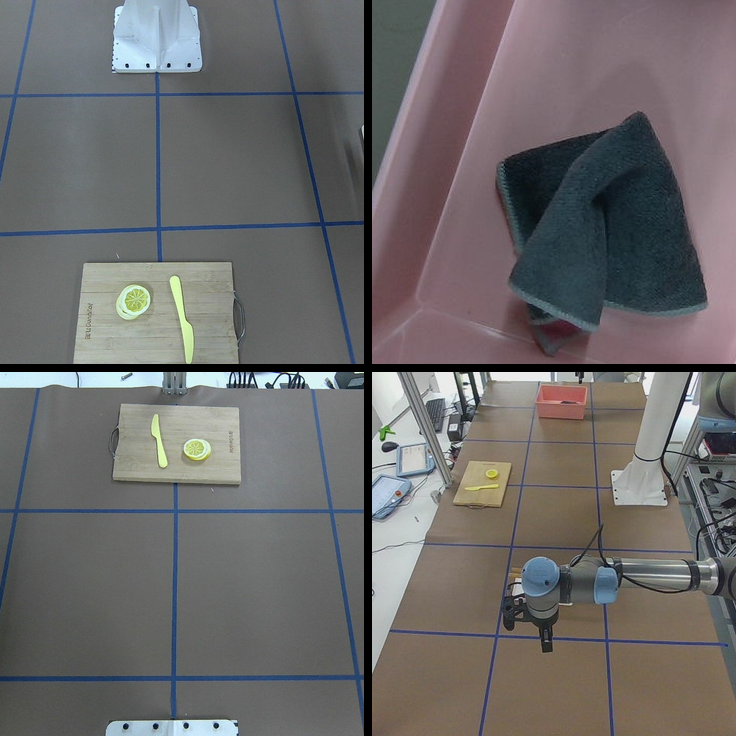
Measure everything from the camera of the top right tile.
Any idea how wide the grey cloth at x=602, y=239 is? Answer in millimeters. My estimate is 101 millimeters.
